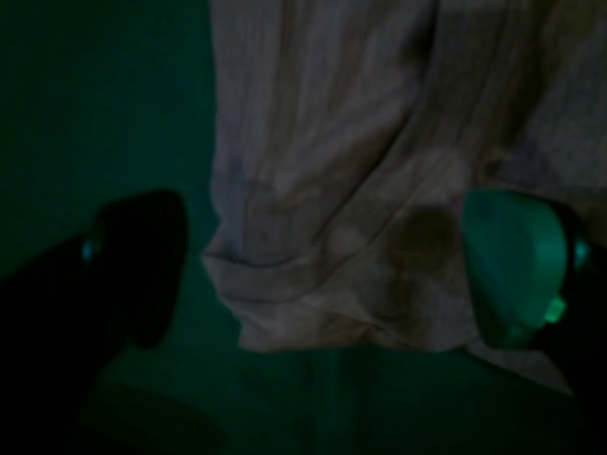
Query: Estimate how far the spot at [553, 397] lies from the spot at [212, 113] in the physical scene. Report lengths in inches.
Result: 9.6in
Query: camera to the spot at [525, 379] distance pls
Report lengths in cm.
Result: 20.6cm
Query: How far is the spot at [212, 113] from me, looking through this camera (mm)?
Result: 167mm
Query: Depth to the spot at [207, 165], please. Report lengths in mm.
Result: 182mm
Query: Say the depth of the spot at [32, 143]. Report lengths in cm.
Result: 19.7cm
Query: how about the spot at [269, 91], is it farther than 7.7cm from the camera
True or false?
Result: true
